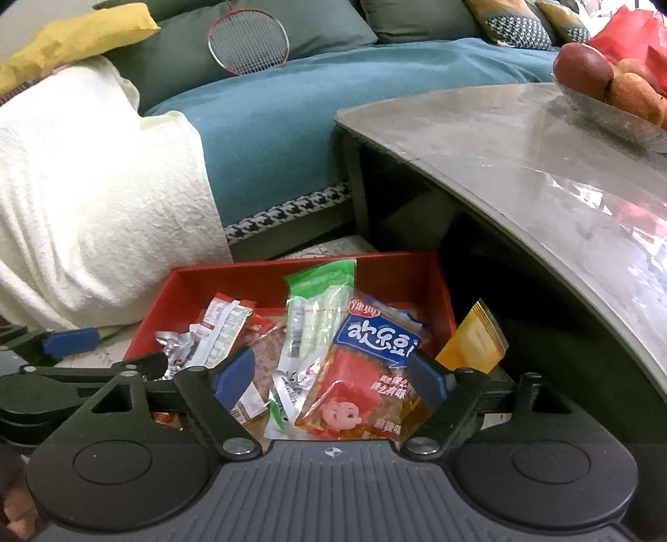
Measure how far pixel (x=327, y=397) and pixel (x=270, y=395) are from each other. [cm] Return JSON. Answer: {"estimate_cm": 6.7}
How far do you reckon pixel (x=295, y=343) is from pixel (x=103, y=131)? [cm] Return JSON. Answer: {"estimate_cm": 46.7}
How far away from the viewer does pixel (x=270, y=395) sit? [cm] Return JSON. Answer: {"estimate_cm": 25.1}
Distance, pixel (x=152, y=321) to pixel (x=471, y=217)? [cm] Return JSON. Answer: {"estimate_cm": 29.7}
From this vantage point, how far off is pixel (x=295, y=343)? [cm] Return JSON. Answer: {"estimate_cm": 25.8}
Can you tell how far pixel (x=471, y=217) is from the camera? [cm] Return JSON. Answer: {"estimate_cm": 18.0}
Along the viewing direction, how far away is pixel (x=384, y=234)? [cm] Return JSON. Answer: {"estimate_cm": 36.9}
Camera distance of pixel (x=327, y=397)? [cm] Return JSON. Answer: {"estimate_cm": 21.0}
